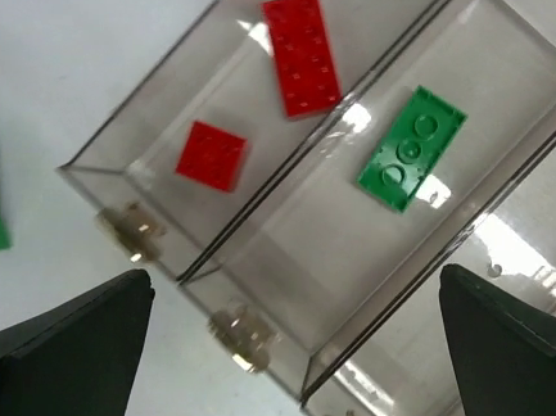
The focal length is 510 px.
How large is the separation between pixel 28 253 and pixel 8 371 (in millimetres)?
260

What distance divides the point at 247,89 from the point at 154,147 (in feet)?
0.212

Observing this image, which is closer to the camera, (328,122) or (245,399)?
(328,122)

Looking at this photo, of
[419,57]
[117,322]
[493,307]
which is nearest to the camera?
[493,307]

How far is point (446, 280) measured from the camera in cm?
14.1

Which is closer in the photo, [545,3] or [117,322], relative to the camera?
[117,322]

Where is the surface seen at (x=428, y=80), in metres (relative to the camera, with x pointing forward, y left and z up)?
(0.284, -0.086, 0.073)

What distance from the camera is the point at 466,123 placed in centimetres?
28.1

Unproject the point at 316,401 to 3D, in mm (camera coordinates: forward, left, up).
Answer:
(259, -20, -99)

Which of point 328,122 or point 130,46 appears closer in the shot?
point 328,122

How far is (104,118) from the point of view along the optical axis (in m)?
0.311

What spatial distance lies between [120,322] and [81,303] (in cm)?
1.5

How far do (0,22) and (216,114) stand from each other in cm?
14.6

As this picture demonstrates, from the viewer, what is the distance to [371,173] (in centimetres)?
27.5

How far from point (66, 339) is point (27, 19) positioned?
0.279m

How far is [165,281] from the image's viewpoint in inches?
12.12

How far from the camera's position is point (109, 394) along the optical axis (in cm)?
12.1

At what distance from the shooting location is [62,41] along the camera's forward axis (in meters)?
0.314

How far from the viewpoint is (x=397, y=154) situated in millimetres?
270

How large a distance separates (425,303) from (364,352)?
4.6 centimetres

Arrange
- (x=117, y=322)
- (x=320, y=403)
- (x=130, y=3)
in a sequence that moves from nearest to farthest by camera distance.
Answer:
(x=117, y=322), (x=320, y=403), (x=130, y=3)

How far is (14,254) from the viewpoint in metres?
0.320

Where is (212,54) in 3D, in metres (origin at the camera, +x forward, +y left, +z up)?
(0.301, 0.038, 0.090)
